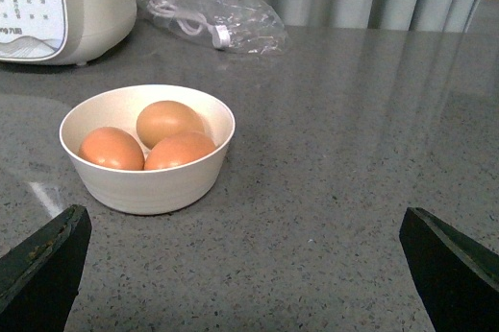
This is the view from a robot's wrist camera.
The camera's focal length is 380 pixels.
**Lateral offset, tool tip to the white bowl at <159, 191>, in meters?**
left: 0.037

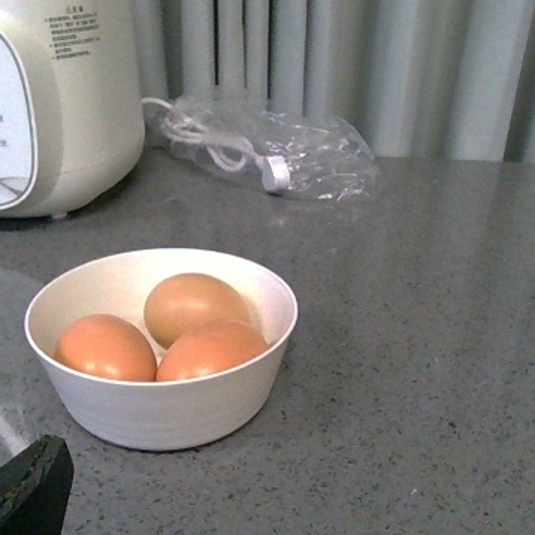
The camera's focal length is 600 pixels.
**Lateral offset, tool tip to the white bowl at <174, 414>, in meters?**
left: 0.039

